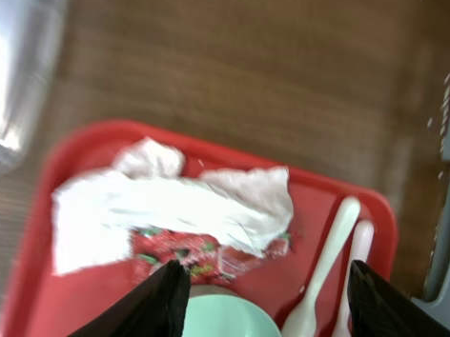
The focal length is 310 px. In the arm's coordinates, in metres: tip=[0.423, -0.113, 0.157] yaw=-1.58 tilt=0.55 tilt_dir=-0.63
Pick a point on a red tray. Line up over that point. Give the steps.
Red tray: pixel (52, 303)
Where the gripper would land: (207, 213)
Error right in the picture ≈ -0.102 m
Error up in the picture ≈ -0.069 m
Picture right, in the arm's axes = (cos(yaw), sin(yaw)) = (cos(-1.58), sin(-1.58)) = (-0.009, -1.000)
Picture up, in the arm's axes = (-sin(yaw), cos(yaw)) = (1.000, -0.009)
Move = error right * picture right + error up * picture up = -0.102 * (-0.009, -1.000) + (-0.069) * (1.000, -0.009) = (-0.068, 0.103) m
Target = tip + move = (0.423, -0.113) + (-0.068, 0.103) = (0.355, -0.010) m
Length of the move = sqrt((-0.068)^2 + 0.103^2) = 0.123 m
Lined up before the move (within 0.02 m)? 0.123 >= 0.02, so no
